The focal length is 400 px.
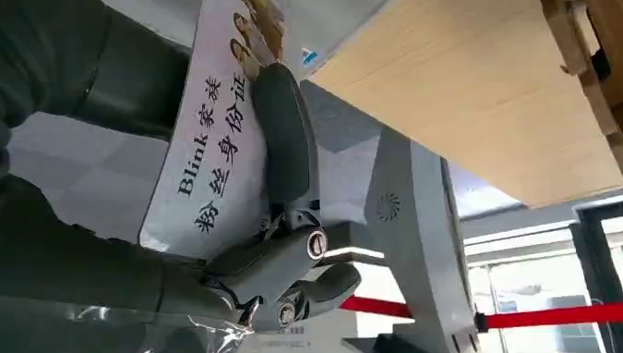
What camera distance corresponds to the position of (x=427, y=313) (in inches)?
45.45

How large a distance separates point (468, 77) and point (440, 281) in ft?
3.510

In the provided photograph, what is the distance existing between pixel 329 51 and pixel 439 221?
49.67 inches

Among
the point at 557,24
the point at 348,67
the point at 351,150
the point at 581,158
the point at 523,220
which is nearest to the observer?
the point at 557,24

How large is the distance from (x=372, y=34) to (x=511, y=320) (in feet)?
4.803

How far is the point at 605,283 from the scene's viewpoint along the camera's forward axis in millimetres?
3075

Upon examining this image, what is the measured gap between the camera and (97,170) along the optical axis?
221.3cm

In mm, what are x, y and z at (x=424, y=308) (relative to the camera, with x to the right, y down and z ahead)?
(321, 378, 1167)

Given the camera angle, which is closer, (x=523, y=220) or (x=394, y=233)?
(x=394, y=233)

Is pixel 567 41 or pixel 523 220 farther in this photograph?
pixel 523 220

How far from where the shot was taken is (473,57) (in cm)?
24.8

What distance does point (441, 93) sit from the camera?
282 mm

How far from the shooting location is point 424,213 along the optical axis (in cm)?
129.1

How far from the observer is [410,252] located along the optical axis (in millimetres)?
1239

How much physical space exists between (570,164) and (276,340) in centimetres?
368.7

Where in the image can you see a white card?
[214, 133]

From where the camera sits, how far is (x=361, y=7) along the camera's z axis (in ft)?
0.540

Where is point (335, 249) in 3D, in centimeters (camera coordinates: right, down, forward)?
(20.7, 65.4, 358.8)
